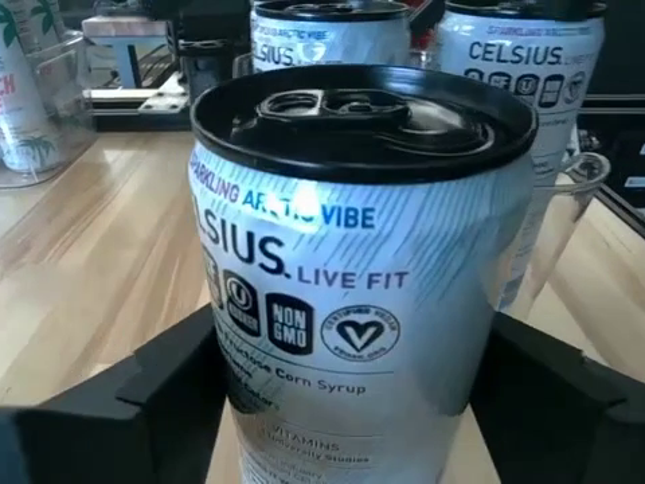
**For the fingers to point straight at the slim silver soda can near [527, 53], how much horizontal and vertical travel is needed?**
You'd go 5.8 cm right and 6.6 cm up.

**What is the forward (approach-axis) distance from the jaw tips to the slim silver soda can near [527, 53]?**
5.3 cm forward.

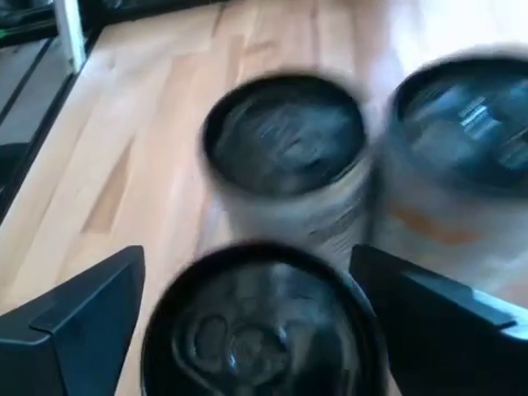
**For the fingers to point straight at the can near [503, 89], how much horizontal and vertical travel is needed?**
You'd go 7.9 cm right and 4.9 cm up.

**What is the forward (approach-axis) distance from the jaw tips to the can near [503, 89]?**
2.0 cm forward.

